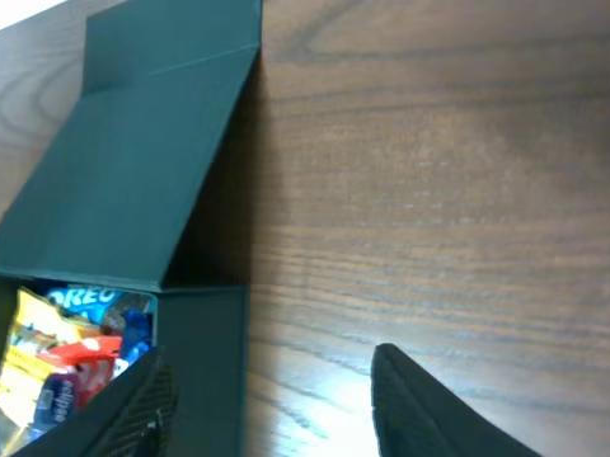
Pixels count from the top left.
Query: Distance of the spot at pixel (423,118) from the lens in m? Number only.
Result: 0.231
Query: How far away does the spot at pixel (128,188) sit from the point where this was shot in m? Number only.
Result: 0.251
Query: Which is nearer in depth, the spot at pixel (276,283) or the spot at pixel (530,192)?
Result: spot at pixel (530,192)
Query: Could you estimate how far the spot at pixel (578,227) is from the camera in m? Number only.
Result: 0.197
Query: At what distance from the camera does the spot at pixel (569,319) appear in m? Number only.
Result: 0.196
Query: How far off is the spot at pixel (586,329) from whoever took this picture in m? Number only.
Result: 0.193
